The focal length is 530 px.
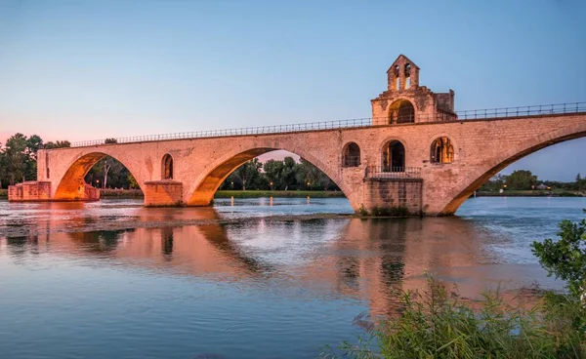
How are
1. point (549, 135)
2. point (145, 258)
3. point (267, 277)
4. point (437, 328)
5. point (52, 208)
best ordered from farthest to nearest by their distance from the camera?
point (52, 208)
point (549, 135)
point (145, 258)
point (267, 277)
point (437, 328)

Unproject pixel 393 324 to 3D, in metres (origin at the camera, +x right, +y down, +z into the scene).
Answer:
(1.11, 1.61, 5.89)

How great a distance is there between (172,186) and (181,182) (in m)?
1.13

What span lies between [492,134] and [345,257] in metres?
18.7

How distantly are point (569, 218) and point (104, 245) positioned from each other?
3079 centimetres

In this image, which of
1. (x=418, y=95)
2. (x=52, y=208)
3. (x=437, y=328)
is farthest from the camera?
(x=52, y=208)

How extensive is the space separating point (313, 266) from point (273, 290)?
3094 mm

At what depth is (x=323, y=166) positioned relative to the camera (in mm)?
38500

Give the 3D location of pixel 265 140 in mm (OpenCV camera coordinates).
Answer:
(-2278, -3157, 43531)

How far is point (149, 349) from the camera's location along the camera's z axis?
7043 mm

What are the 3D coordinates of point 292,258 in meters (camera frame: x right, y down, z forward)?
(-0.01, 2.28, 15.43)

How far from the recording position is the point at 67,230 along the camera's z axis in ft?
77.8

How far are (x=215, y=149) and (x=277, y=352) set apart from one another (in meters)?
41.5

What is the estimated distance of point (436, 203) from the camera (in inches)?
1313

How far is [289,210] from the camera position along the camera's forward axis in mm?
44156

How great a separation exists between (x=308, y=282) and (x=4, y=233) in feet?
53.8

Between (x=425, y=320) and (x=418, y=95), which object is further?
(x=418, y=95)

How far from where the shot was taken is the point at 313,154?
39375 mm

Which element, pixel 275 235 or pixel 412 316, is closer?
pixel 412 316

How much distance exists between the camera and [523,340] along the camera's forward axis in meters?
5.03

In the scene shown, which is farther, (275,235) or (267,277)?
(275,235)

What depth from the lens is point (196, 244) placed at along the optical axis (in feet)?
61.8

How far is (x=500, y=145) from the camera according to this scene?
99.7ft
